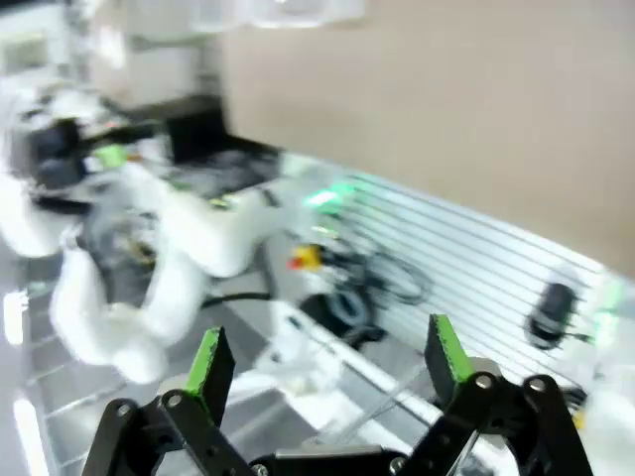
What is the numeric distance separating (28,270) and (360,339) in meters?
4.70

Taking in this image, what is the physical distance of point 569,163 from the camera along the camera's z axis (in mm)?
361

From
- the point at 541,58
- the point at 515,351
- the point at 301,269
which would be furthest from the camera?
the point at 301,269

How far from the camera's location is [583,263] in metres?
0.50

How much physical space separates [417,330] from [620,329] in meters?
0.53

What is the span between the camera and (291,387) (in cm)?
106.0

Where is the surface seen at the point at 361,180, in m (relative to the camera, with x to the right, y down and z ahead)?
(0.103, -0.154, 0.838)

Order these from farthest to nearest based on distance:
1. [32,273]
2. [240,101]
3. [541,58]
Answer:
[32,273], [240,101], [541,58]

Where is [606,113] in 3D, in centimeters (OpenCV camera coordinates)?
(33.3, -15.3, 29.8)

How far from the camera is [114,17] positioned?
74.43 inches

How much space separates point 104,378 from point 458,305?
3.51 m

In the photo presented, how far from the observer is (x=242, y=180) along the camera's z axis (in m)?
2.62

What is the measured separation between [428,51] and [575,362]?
59.9cm

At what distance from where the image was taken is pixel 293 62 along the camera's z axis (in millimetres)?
648

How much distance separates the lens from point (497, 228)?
0.62 m

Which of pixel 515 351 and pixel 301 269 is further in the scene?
pixel 301 269

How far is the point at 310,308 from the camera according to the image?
3.572 ft

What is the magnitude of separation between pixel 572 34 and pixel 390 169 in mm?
365

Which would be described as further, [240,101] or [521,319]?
[240,101]

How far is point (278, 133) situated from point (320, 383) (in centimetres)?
76.5

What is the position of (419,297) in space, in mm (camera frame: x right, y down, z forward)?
(242, 124, 833)

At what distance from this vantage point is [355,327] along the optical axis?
1012 mm

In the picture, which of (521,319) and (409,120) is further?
(521,319)
